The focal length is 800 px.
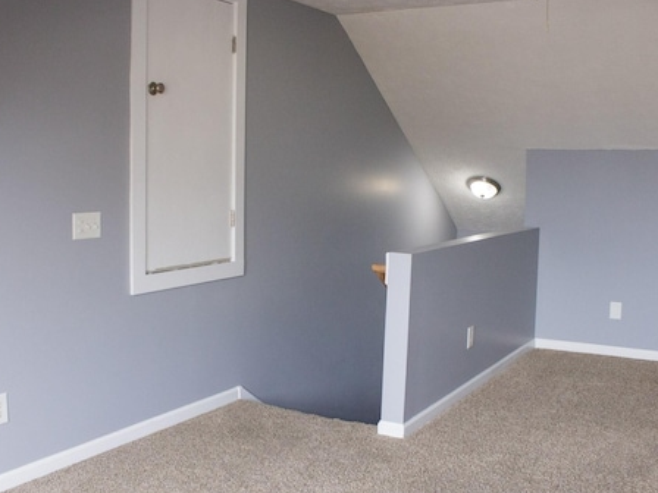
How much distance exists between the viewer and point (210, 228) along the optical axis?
12.5ft

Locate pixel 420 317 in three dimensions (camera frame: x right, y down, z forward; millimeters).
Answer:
(419, 325, 3643)

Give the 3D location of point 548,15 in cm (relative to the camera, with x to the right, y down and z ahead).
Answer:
(114, -120, 413)

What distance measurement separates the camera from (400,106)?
17.6 ft

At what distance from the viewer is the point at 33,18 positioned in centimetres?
292

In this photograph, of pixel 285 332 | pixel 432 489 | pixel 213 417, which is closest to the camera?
pixel 432 489

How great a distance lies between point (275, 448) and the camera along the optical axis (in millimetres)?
3371

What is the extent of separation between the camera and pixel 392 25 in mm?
4600

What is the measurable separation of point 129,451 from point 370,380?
7.78 feet

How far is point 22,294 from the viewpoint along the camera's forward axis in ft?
9.69

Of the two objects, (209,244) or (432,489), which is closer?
(432,489)

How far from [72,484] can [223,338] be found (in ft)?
3.82

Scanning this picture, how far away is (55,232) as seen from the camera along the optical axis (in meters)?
3.07

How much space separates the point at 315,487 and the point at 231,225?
4.81ft

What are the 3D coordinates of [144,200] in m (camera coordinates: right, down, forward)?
(-0.79, -0.20, 3.43)

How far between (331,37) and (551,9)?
1277 millimetres

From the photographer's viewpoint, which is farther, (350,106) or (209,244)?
(350,106)

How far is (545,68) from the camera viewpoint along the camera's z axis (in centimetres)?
455

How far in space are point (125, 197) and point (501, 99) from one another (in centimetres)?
259

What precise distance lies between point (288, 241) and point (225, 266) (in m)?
0.61

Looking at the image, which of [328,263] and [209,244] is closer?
[209,244]

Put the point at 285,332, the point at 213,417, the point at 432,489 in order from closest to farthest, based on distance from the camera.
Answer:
the point at 432,489 → the point at 213,417 → the point at 285,332

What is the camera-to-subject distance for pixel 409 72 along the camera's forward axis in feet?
16.4
